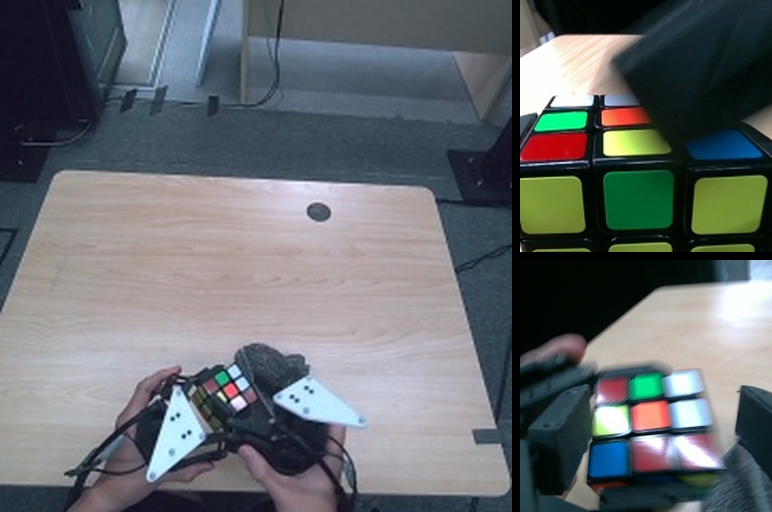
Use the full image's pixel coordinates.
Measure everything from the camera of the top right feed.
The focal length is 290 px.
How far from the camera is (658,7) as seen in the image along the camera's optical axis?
1.249 m

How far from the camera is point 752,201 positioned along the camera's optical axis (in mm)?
76

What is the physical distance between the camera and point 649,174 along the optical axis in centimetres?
7.0

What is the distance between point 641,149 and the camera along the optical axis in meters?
0.075

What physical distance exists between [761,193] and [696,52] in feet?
0.139

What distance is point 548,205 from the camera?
0.069 m

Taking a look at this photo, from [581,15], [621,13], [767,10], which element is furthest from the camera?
[581,15]

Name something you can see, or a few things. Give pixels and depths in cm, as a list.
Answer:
- puzzle cube (640, 205): 7.2 cm

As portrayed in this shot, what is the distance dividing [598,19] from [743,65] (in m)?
1.528

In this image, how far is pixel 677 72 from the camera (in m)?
0.052

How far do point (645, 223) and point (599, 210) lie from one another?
0.012 meters

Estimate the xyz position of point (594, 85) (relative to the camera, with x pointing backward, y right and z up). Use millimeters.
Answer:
(-423, -76, 60)

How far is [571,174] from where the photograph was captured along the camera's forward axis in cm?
6.8

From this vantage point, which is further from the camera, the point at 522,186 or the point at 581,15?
the point at 581,15

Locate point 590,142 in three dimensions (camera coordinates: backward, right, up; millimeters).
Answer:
(-76, -15, -4)

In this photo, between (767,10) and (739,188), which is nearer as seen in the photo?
(767,10)

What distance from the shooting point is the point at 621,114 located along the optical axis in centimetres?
9.5
